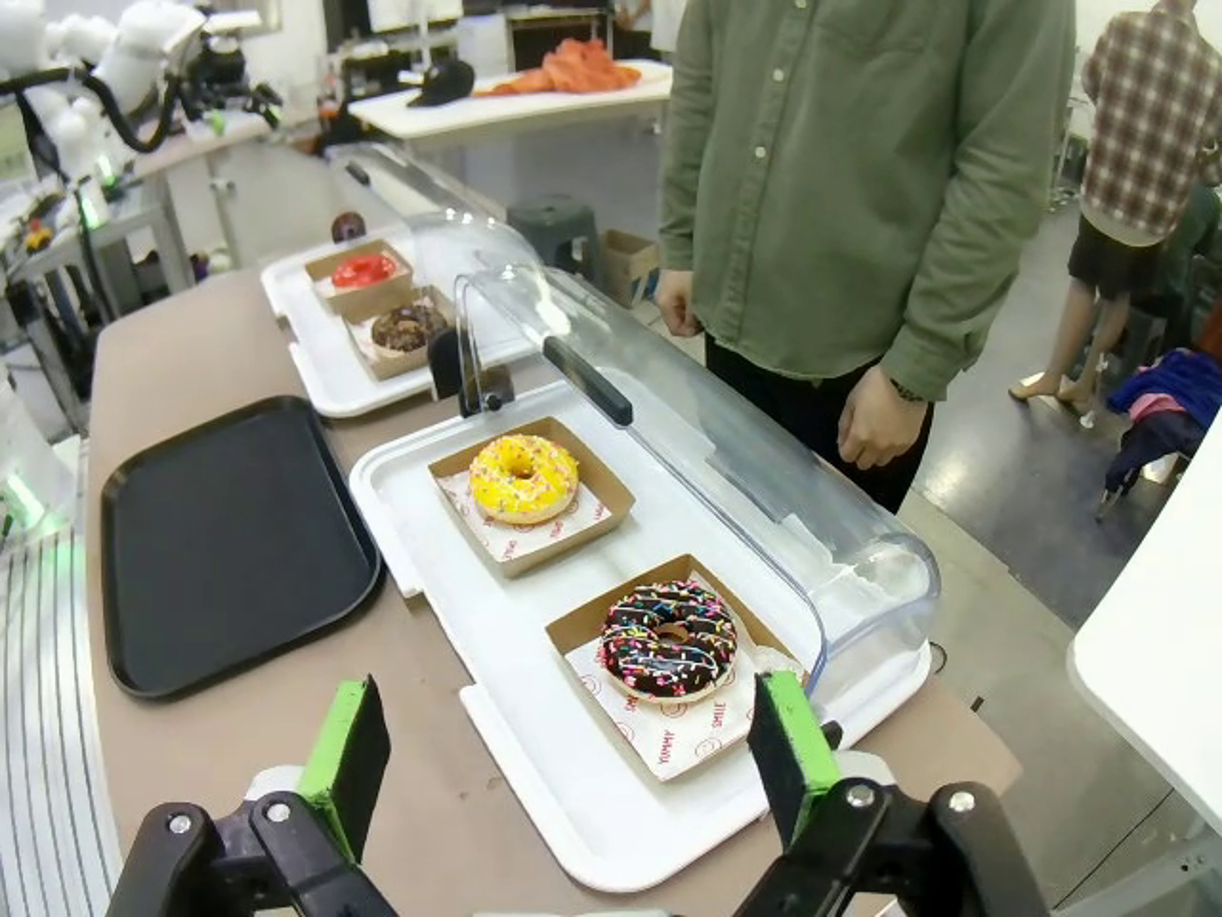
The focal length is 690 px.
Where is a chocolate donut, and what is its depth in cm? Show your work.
Location: (669, 640)
Edge pixels: (600, 640), (736, 640)
Apparent span = 736 - 600 = 136 px
Real span ≈ 9.2 cm
Depth = focal length × real span / apparent span = 690 × 9.2 / 136 = 46.7 cm
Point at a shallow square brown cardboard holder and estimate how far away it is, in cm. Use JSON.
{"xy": [600, 478], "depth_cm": 59.5}
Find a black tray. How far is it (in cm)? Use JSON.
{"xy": [239, 549], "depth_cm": 56.8}
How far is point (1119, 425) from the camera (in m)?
1.924
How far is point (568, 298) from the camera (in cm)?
57.7
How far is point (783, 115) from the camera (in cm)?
57.7
